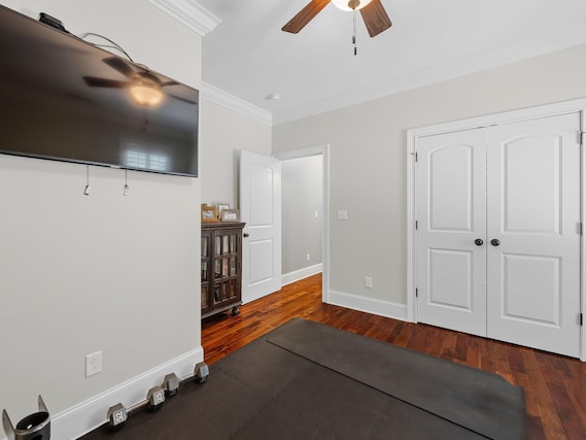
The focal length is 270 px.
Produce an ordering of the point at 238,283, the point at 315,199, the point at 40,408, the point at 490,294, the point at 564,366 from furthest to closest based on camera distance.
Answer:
the point at 315,199 → the point at 238,283 → the point at 490,294 → the point at 564,366 → the point at 40,408

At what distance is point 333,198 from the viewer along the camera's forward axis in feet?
11.5

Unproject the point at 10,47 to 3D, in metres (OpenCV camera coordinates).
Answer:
(-1.22, -0.74, 1.10)

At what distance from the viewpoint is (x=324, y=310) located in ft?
10.8

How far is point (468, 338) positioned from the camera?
262cm

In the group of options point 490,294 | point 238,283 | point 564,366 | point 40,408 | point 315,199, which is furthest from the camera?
point 315,199

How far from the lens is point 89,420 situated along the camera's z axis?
4.57ft

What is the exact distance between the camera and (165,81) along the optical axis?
5.57 ft

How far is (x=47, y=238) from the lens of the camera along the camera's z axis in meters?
1.26

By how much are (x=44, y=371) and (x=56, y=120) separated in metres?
1.22

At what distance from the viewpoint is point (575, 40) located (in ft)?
7.35

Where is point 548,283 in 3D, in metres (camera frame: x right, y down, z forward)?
(2.17, 0.55, 2.39)

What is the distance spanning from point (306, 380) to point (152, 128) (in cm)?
195

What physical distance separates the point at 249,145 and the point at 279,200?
895mm

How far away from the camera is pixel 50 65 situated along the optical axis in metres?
1.21

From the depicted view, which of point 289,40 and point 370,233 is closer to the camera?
point 289,40

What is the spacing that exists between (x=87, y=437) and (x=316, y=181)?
472cm

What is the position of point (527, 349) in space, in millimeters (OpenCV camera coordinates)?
(2030, 1127, 2421)

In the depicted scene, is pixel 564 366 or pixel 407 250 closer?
pixel 564 366

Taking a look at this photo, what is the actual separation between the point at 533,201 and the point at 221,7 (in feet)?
9.76

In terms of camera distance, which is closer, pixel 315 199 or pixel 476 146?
pixel 476 146

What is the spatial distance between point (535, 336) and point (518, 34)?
2.55 meters

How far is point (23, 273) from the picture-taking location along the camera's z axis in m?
1.19
